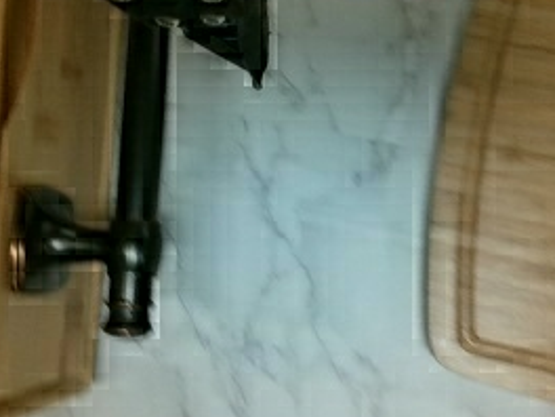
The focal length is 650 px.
Need depth of the spot at pixel (x=17, y=100) from the camera. No need to be exact. Reply in plain English. -> The z-distance from the camera to the spot at pixel (x=17, y=100) is 31 centimeters.
The spot at pixel (x=148, y=83) is how far from the camera? No need to be exact. Reply in plain English. -> Along the camera's viewing axis, the spot at pixel (x=148, y=83) is 32 centimeters out.
How far does the camera sit from the spot at pixel (x=474, y=110)? No need to be exact. Reply in plain English. -> The spot at pixel (x=474, y=110) lies at roughly 36 centimeters from the camera.
What's the z-distance of the spot at pixel (x=93, y=369) from the camera? No need to be exact. Reply in plain English. -> In this image, the depth of the spot at pixel (x=93, y=369) is roughly 40 centimeters.
How far is the spot at pixel (x=202, y=321) from me, looking through this camera? No need to be exact. Reply in plain English. -> Looking through the camera, the spot at pixel (x=202, y=321) is about 40 centimeters away.
